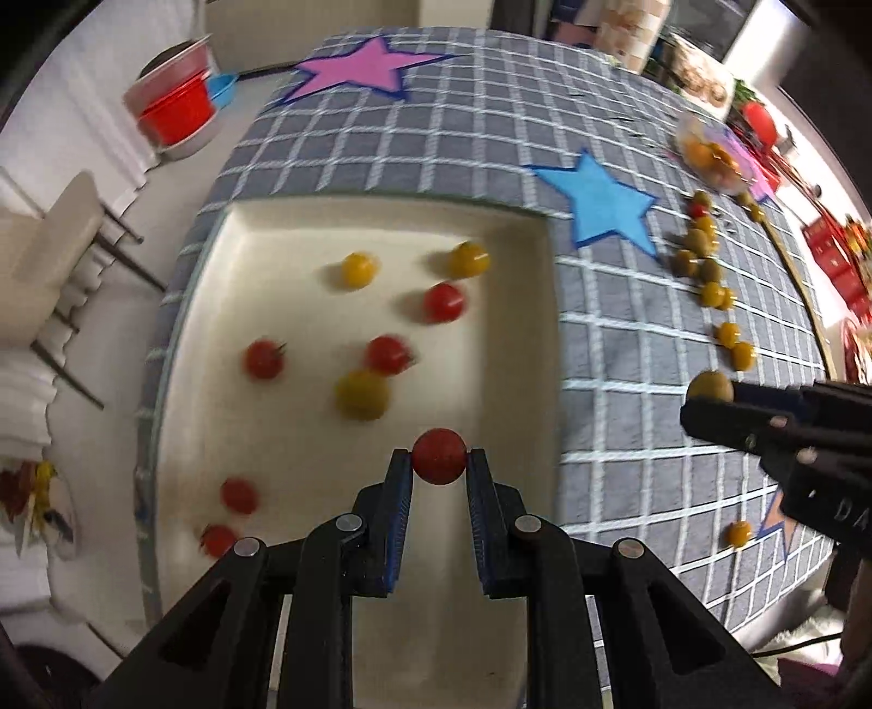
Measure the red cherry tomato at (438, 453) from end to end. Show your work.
Physical span ≈ 2.0 cm
Opposite edges: (437, 484), (439, 428)
Span in the image = √((439 - 437)² + (484 - 428)²) = 56 px
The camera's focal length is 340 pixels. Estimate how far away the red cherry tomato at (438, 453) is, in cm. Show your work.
Distance = focal length × physical span / span in the image = 340 × 2.0 / 56 = 12.1 cm
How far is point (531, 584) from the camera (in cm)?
6.1
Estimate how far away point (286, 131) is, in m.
0.230
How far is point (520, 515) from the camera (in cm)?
8.3
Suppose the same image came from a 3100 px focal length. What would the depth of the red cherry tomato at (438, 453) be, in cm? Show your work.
Distance = focal length × physical span / span in the image = 3100 × 2.0 / 56 = 110.7 cm
